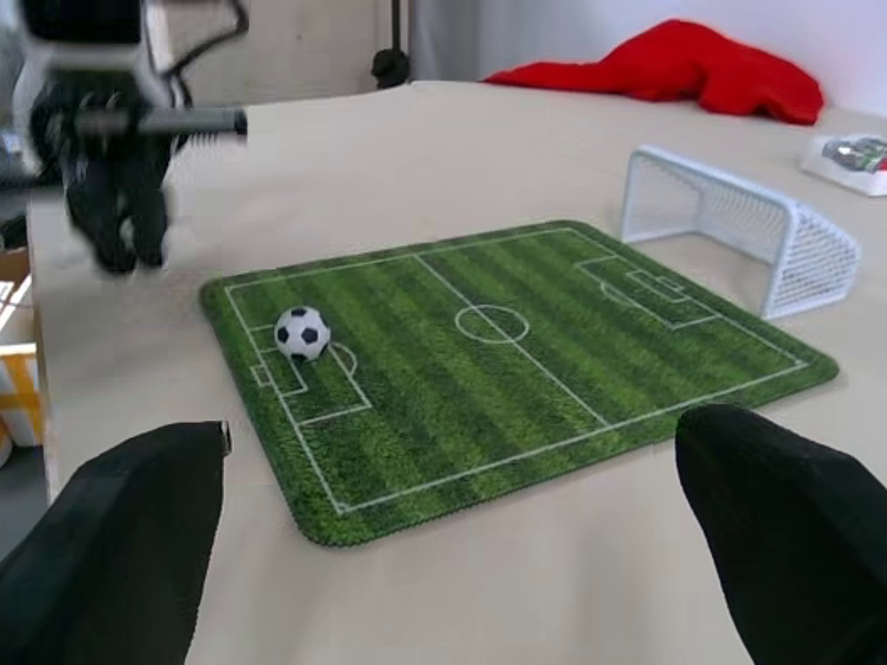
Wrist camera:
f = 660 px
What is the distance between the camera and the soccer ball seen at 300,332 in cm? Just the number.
27.5

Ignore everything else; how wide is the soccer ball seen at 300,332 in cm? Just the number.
2.3

